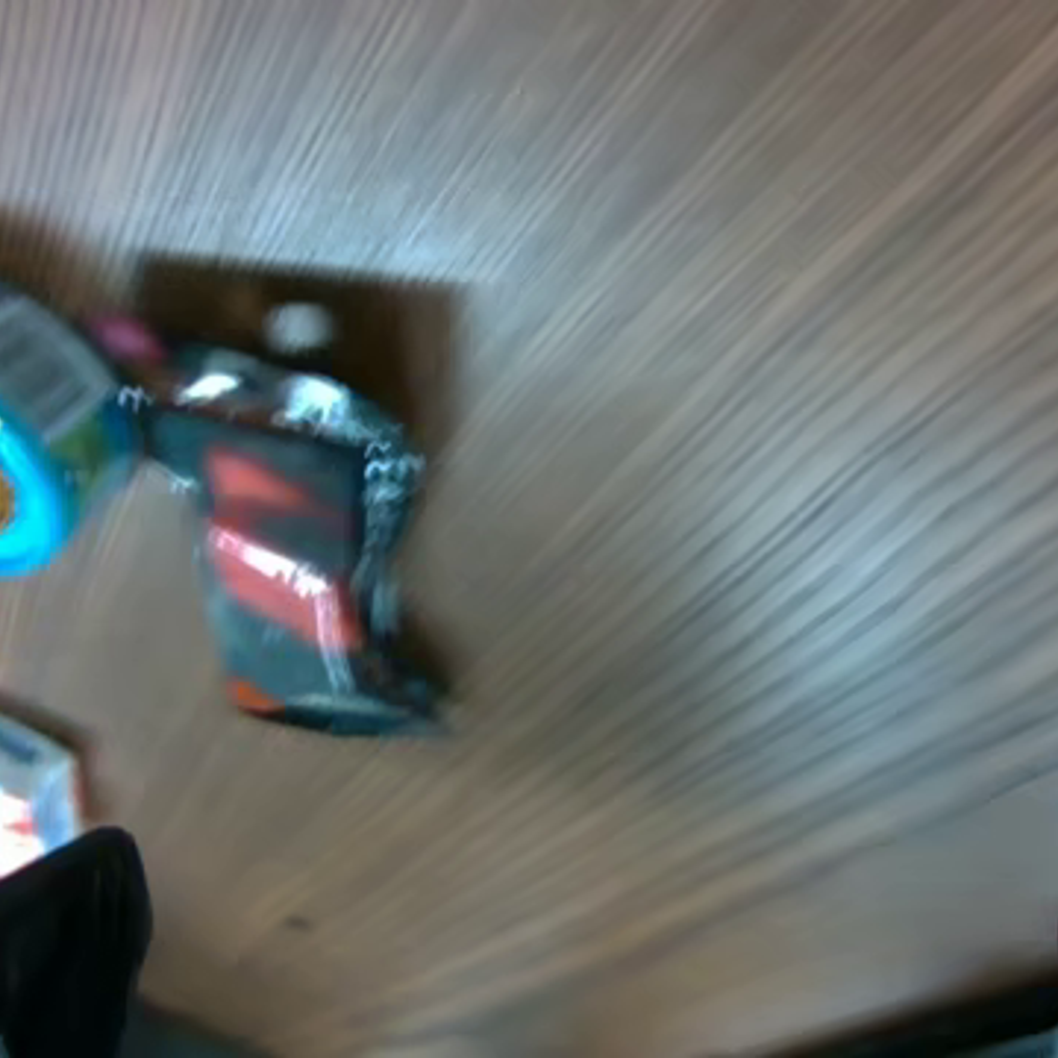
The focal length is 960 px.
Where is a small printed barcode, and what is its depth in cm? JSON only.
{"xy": [16, 351], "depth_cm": 21.8}
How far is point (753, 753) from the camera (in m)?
0.278
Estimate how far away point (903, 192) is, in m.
0.168
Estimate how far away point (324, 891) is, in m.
0.405
